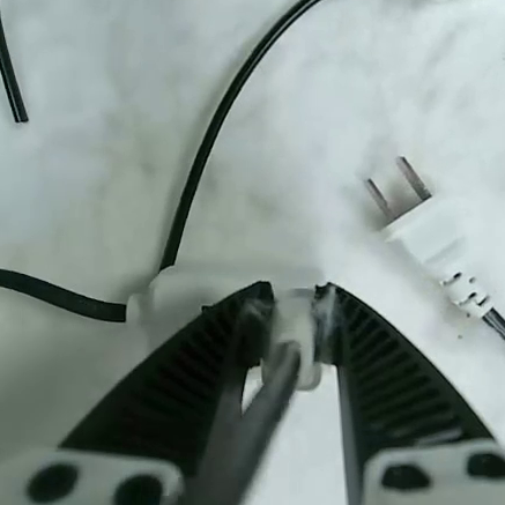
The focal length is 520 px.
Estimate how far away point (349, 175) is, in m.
0.17
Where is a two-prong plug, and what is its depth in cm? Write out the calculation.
Location: (426, 230)
Edge pixels: (415, 259), (456, 218)
Size in the image = sqrt((456 - 415)^2 + (259 - 218)^2) = 58 px
Real size: about 1.8 cm
Depth = focal length * real size / size in the image = 520 * 1.8 / 58 = 16.1 cm
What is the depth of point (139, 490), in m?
0.07
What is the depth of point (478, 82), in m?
0.17
